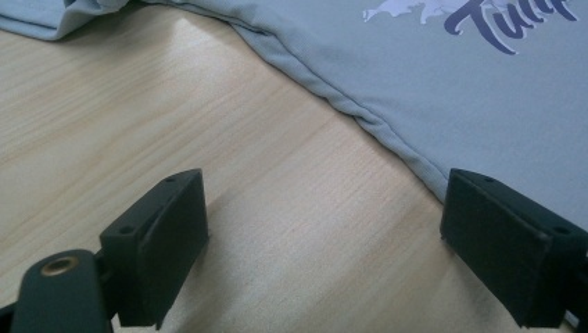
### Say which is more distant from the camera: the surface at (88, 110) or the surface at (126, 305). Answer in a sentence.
It would be the surface at (88, 110).

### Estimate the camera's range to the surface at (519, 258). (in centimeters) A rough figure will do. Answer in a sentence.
It's about 6 cm away.

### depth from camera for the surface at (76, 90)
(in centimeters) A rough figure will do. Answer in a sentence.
That's 13 cm.

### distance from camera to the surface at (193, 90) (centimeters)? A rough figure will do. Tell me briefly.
13 cm or so.

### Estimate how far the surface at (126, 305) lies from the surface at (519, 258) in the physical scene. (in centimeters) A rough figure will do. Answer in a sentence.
The distance is about 8 cm.

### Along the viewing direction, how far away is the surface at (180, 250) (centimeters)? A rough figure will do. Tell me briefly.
About 8 cm from the camera.

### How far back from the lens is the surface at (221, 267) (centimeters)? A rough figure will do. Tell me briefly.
10 cm from the camera.

